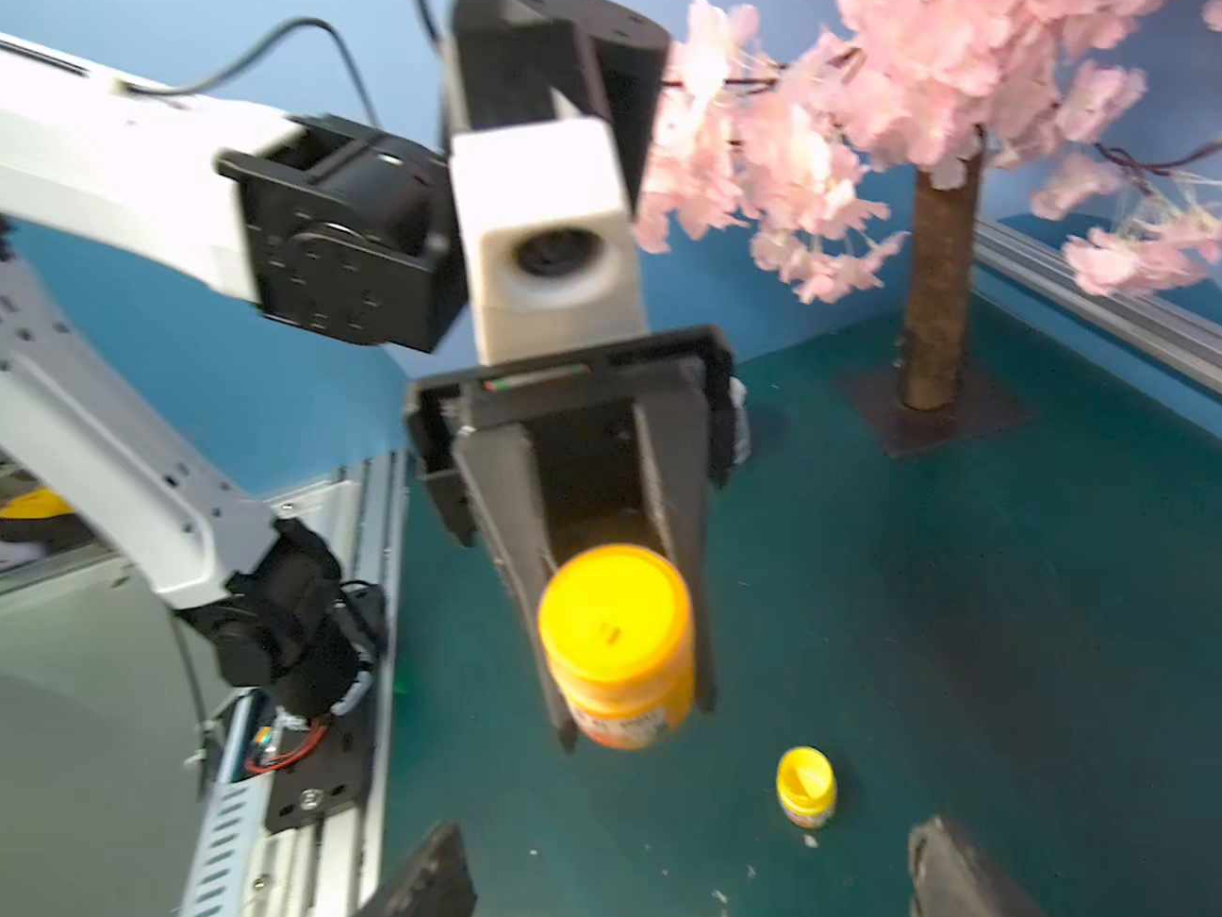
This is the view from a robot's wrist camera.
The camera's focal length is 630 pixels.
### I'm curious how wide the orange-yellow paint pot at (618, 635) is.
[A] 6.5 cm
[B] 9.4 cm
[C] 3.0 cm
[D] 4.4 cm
[C] 3.0 cm

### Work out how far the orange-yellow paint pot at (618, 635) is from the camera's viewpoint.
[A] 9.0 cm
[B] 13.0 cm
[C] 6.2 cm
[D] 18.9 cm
[B] 13.0 cm

